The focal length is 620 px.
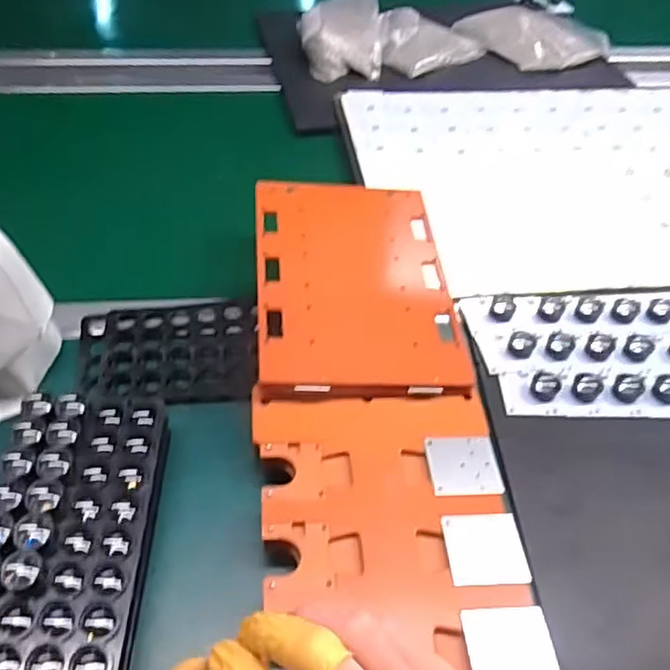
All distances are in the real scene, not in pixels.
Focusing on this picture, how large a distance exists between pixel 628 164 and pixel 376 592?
2.004ft

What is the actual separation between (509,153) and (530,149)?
1.31 inches

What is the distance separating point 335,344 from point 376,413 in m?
0.06

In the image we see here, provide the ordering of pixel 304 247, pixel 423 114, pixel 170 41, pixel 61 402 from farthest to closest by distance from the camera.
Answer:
pixel 170 41
pixel 423 114
pixel 304 247
pixel 61 402

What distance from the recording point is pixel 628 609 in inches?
15.93

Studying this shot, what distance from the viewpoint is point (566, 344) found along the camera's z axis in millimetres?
536

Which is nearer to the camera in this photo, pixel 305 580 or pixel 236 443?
pixel 305 580

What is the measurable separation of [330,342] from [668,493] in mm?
270

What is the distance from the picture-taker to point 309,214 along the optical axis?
22.01 inches

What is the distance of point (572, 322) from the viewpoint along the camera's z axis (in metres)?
0.56

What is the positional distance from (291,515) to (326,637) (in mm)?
172

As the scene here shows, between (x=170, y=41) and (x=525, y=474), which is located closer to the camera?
(x=525, y=474)

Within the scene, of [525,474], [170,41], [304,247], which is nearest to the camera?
[525,474]

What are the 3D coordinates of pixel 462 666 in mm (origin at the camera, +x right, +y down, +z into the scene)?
(71, 185, 343)

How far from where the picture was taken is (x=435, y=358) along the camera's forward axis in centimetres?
47.4

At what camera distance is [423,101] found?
0.80 metres

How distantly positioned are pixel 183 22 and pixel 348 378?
1.17 metres

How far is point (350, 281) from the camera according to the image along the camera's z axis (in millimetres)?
517

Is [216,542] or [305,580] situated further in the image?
[216,542]

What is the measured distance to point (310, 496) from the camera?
40.5 centimetres

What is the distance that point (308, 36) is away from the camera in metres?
0.85

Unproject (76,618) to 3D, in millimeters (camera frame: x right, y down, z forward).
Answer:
(-146, 161, 335)

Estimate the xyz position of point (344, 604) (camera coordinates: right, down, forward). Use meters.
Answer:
(0.005, 0.160, 0.360)
